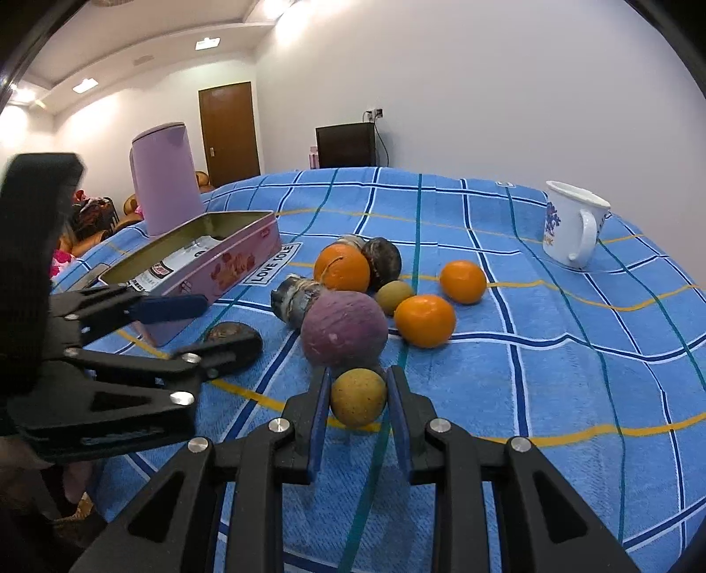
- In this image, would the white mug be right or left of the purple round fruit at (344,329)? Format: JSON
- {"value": "right"}
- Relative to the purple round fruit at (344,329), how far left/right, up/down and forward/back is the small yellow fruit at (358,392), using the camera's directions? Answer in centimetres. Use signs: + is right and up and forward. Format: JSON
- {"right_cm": 0.7, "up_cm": -2.3, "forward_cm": -2.8}
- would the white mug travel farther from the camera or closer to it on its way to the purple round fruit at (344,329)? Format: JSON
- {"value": "closer"}
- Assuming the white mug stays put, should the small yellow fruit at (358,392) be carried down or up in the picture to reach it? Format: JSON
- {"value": "up"}
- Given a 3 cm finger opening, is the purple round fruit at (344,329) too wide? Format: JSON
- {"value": true}
